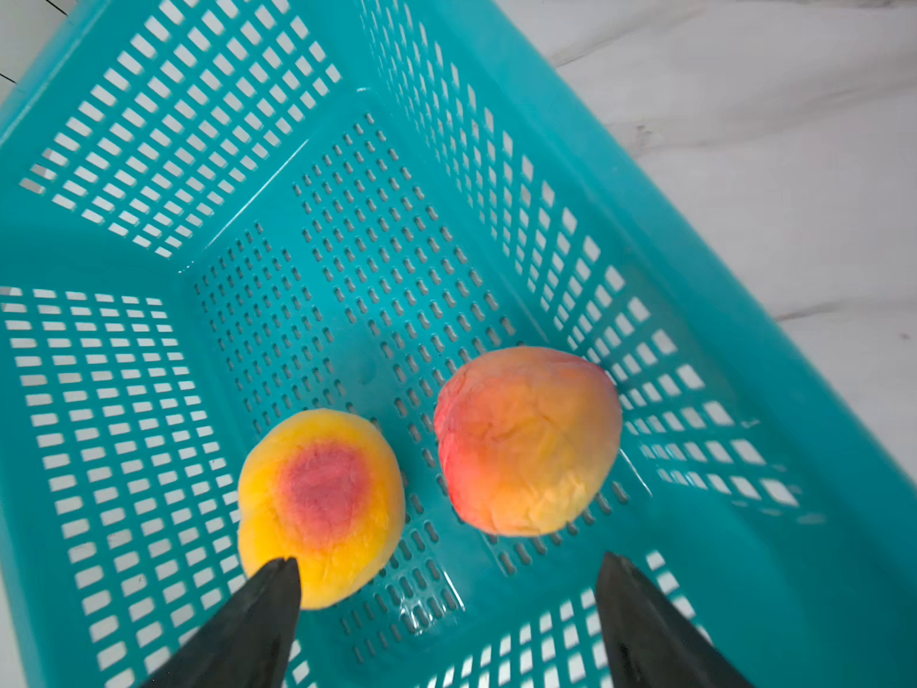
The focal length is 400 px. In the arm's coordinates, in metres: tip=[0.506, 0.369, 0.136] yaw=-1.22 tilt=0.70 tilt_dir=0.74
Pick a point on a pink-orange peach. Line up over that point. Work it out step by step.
Pink-orange peach: at (526, 439)
Going straight down, the gripper lands at: (489, 533)
Gap right in the picture ≈ 0.015 m
Gap up in the picture ≈ 0.031 m
Picture right, in the arm's axes = (cos(yaw), sin(yaw)) = (cos(-1.22), sin(-1.22)) = (0.344, -0.939)
Picture up, in the arm's axes = (-sin(yaw), cos(yaw)) = (0.939, 0.344)
Move = gap right × picture right + gap up × picture up = 0.015 × (0.344, -0.939) + 0.031 × (0.939, 0.344) = (0.034, -0.003) m
Goal = tip + move = (0.506, 0.369) + (0.034, -0.003) = (0.540, 0.366) m
Distance to move = √(0.034² + (-0.003)²) = 0.034 m
Lined up before moving (within 0.02 m)? 0.034 ≥ 0.02, so no
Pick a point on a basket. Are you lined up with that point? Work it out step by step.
Basket: at (78, 381)
Going straight down, the gripper lands at: (489, 533)
Gap right in the picture ≈ -0.220 m
Gap up in the picture ≈ 0.055 m
Picture right, in the arm's axes = (cos(yaw), sin(yaw)) = (cos(-1.22), sin(-1.22)) = (0.344, -0.939)
Picture up, in the arm's axes = (-sin(yaw), cos(yaw)) = (0.939, 0.344)
Move = gap right × picture right + gap up × picture up = -0.220 × (0.344, -0.939) + 0.055 × (0.939, 0.344) = (-0.024, 0.225) m
Goal = tip + move = (0.506, 0.369) + (-0.024, 0.225) = (0.482, 0.594) m
Distance to move = √((-0.024)² + 0.225²) = 0.226 m
Lined up (within 0.02 m)? 0.226 ≥ 0.02, so no
